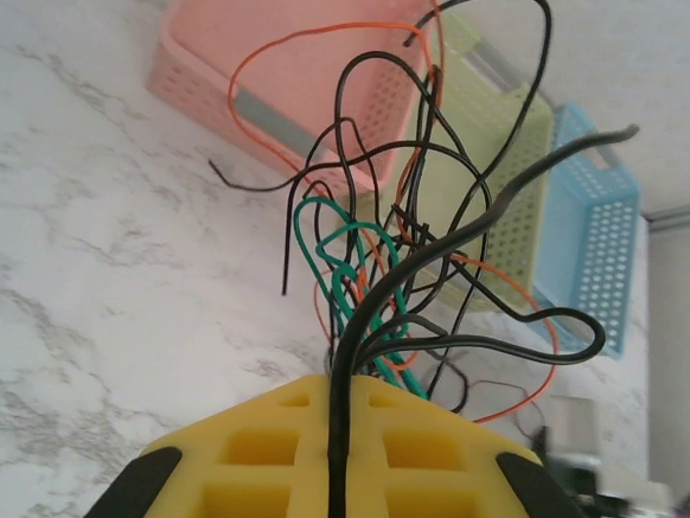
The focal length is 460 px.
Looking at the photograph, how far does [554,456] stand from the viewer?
0.247 meters

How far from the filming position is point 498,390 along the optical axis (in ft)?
1.855

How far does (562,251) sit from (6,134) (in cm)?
68.3

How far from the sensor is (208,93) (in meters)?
0.338

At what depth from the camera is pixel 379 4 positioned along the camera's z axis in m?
0.525

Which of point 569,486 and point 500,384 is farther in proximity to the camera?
point 500,384

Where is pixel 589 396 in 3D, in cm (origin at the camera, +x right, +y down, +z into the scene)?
(35.9, 20.1, 68.0)

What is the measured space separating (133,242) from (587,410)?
1.070ft

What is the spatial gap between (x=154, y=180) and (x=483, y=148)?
17.08 inches

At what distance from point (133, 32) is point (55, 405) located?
0.297 m

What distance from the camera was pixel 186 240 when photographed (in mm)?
374

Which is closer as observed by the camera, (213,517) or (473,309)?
(213,517)

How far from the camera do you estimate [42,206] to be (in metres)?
0.318

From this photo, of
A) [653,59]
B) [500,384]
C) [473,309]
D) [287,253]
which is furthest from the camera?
[653,59]

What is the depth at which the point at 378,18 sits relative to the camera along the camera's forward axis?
532 mm

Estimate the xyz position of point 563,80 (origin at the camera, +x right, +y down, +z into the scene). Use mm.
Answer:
(325, -266, 688)

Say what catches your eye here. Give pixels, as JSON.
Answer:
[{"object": "black cable", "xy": [337, 437]}]

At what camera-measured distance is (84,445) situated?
1.013 ft
